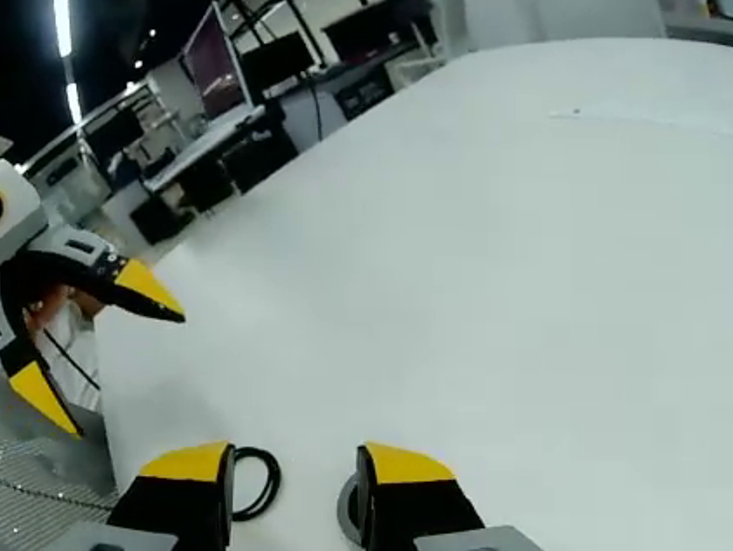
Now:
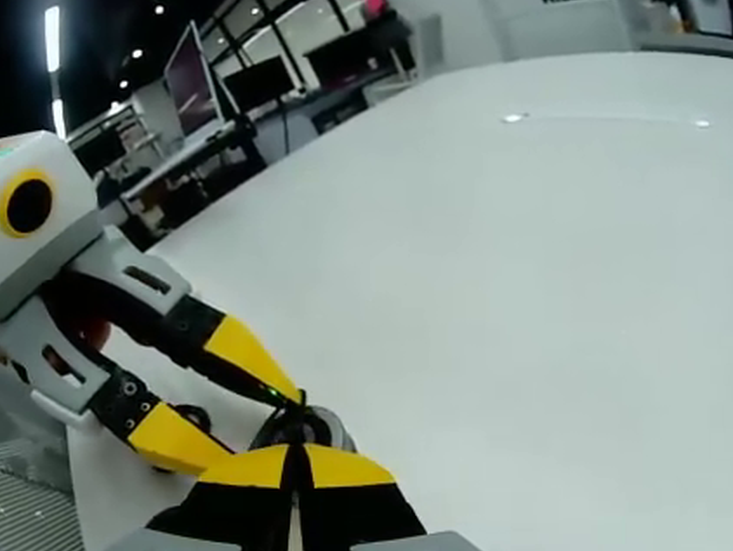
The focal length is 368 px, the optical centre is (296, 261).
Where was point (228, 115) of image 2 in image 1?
[256, 100]
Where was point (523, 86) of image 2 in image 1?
[561, 72]
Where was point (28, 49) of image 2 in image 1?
[37, 36]
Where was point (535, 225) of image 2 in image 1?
[598, 244]
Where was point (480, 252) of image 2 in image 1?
[546, 274]
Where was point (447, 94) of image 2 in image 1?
[481, 77]
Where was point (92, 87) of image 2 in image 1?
[108, 69]
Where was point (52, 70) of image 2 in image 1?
[65, 54]
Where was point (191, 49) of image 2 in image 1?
[215, 30]
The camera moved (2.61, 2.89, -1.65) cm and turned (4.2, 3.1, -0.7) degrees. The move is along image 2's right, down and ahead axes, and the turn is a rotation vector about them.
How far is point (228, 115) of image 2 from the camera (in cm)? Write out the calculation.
Same point in image 1: (256, 100)
Lens distortion: too large to triangulate
Depth ≈ 66.3 cm
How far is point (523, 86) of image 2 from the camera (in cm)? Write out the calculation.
Same point in image 1: (561, 72)
Lens distortion: too large to triangulate
Depth ≈ 50.1 cm
